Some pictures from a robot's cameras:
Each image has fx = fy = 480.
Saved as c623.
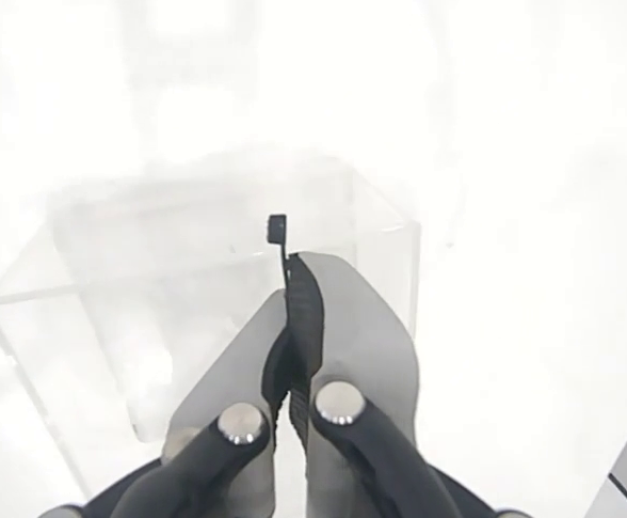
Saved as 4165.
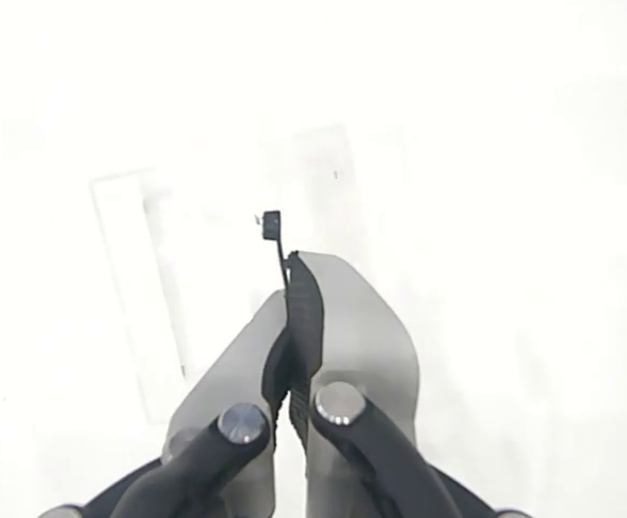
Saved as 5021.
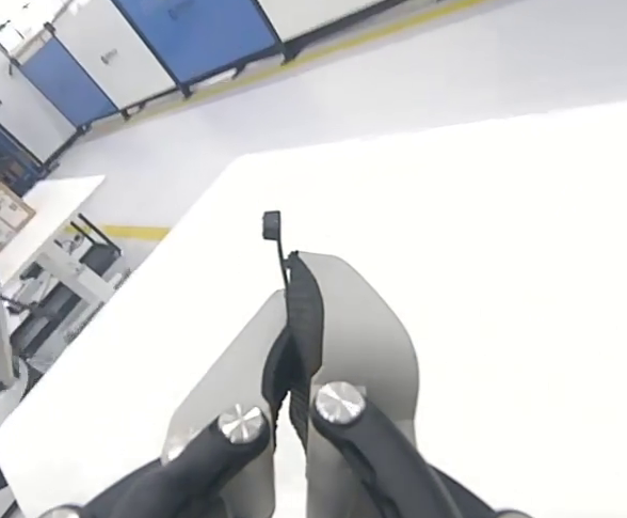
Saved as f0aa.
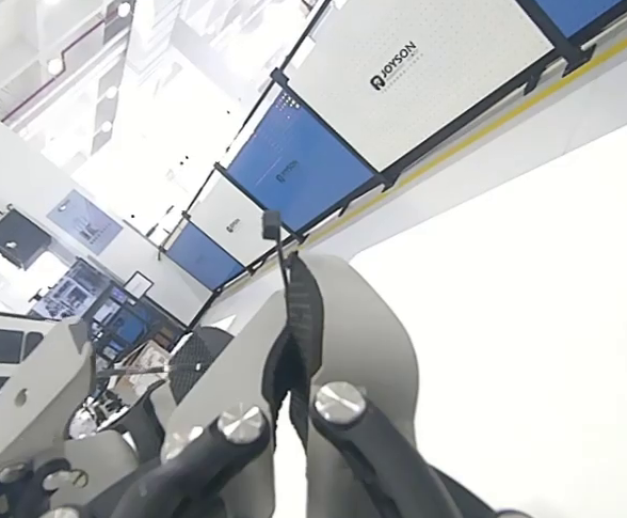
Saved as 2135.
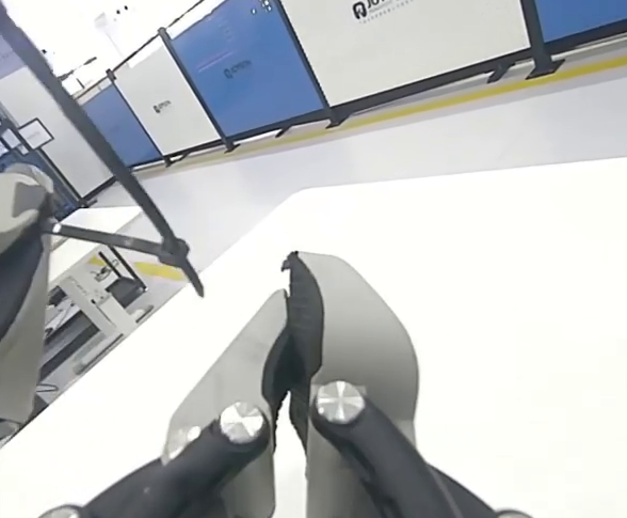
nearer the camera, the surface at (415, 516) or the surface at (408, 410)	the surface at (415, 516)
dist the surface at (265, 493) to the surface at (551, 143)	201.0 centimetres
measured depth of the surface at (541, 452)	25.3 centimetres
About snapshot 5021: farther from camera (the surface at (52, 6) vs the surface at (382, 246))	the surface at (52, 6)
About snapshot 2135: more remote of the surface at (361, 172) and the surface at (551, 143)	the surface at (361, 172)
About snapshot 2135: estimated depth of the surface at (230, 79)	361.8 centimetres
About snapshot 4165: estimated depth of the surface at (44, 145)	21.4 centimetres
